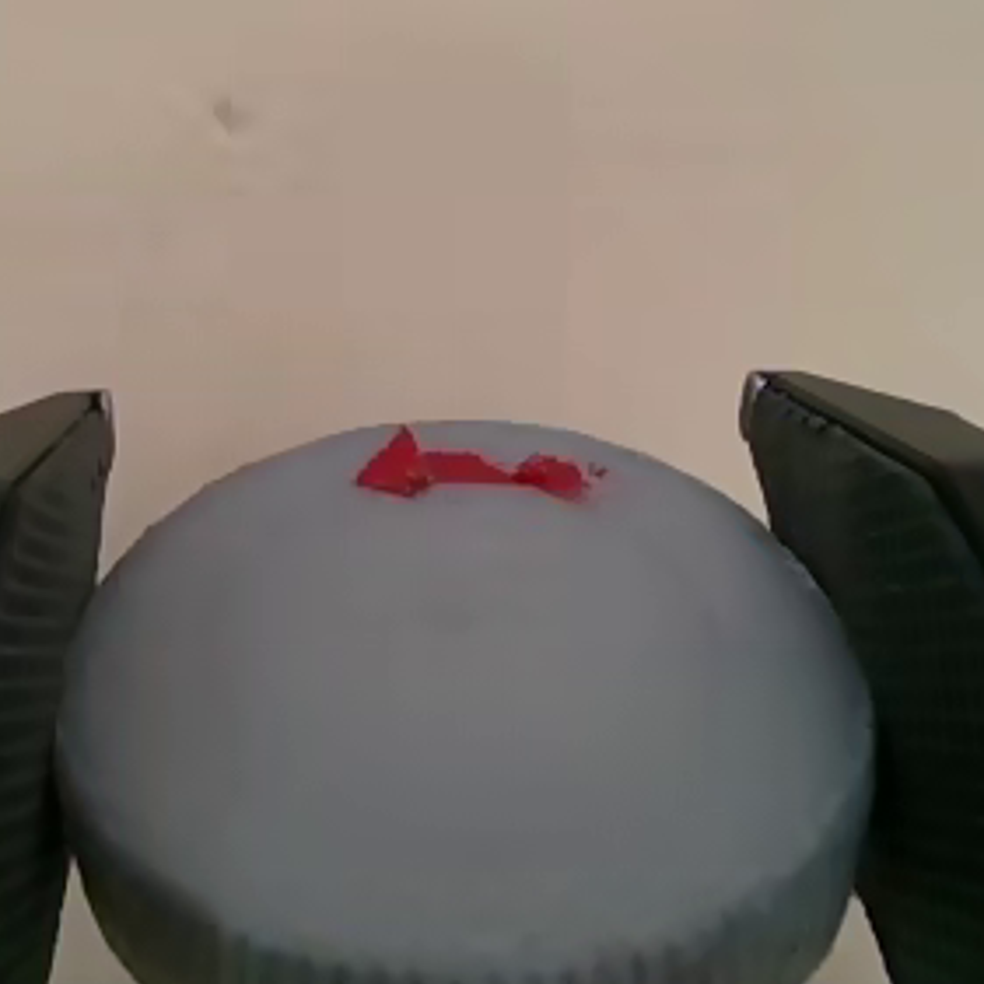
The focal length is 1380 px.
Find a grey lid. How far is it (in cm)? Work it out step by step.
Location: (470, 786)
Endpoints: (61, 768), (870, 768)
Span in pixels = 870 - 61 = 809 px
Real span ~ 4.3 cm
Distance from the camera = focal length * real span / span in pixels = 1380 * 4.3 / 809 = 7.3 cm
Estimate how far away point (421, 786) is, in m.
0.069
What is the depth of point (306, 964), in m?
0.063
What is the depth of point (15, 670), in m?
0.071
